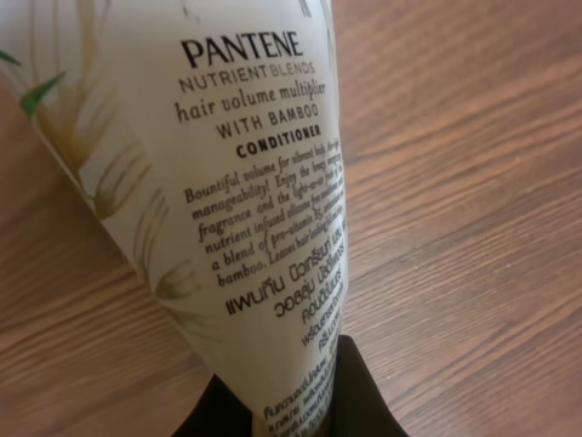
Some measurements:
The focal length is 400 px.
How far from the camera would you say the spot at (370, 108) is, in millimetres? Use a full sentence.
The spot at (370, 108) is at a depth of 213 mm.
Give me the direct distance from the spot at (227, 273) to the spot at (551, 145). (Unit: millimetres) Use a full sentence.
A straight line from the spot at (227, 273) to the spot at (551, 145) would be 243 mm long.
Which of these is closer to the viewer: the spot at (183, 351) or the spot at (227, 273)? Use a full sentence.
Between the spot at (183, 351) and the spot at (227, 273), the one closer to the camera is the spot at (227, 273).
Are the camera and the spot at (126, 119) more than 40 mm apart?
yes
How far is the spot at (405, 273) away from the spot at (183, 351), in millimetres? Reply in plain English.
Straight-line distance, the spot at (405, 273) to the spot at (183, 351): 149 mm.
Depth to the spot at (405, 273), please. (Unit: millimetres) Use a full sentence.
The estimated depth of the spot at (405, 273) from the camera is 253 mm.
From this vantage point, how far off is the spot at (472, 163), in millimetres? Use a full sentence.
The camera sees the spot at (472, 163) at a depth of 234 mm.
